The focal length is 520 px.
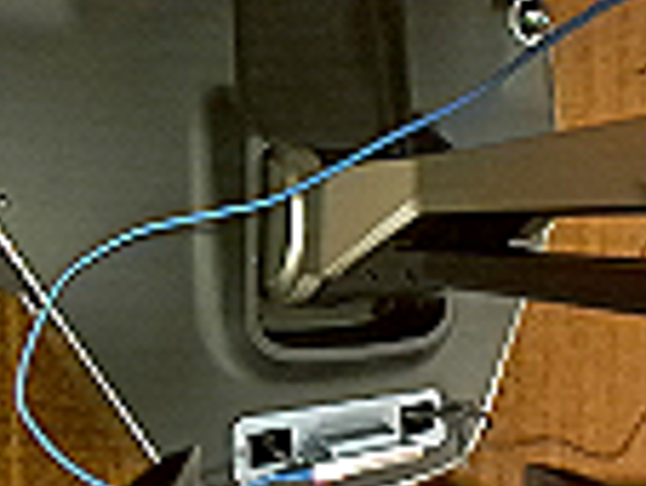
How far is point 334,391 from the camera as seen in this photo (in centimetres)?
46.5

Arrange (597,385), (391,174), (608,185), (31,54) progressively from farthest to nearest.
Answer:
(597,385) → (31,54) → (391,174) → (608,185)

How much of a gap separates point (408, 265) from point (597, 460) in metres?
1.16

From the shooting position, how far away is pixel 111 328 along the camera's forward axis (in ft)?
1.23

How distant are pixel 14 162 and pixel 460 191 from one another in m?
0.30

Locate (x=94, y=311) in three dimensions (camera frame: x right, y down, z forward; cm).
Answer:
(-17.0, 5.1, 37.0)

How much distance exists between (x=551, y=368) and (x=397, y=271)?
95.5cm

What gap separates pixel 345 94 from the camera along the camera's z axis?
537mm

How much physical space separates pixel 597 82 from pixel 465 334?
890 mm

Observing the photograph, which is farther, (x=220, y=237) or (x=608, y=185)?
(x=220, y=237)

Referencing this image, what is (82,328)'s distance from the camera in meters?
0.37

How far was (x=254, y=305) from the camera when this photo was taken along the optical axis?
0.40 m

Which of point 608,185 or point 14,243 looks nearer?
point 608,185

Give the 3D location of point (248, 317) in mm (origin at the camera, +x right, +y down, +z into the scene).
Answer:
(-58, 58, 399)

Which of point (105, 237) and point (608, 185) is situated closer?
point (608, 185)

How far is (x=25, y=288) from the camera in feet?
1.20

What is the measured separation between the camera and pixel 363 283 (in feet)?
1.15

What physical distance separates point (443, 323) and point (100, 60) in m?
0.37

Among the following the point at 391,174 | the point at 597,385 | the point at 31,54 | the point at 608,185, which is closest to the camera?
the point at 608,185

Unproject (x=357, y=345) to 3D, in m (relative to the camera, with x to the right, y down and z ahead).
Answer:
(0.029, 0.089, 0.451)

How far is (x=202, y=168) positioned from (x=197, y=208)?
3.4 cm

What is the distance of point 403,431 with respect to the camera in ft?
1.63

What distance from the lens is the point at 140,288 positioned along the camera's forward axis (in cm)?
38.5
